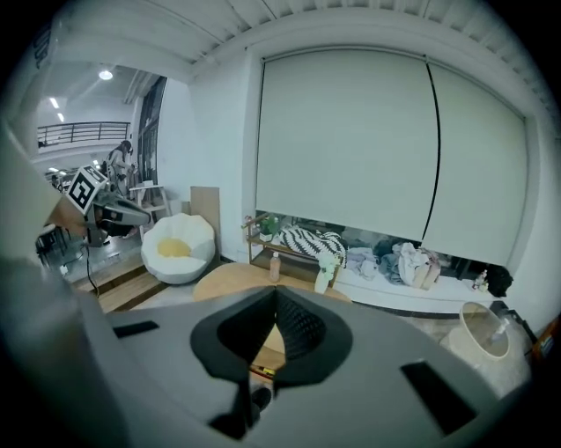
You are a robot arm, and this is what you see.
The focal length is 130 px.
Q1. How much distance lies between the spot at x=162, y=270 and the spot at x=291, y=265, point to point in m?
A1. 1.273

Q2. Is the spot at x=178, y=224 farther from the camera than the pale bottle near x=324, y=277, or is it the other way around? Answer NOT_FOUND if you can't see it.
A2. spot at x=178, y=224

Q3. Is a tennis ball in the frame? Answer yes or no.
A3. No

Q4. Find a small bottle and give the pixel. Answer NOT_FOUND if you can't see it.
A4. x=275, y=267

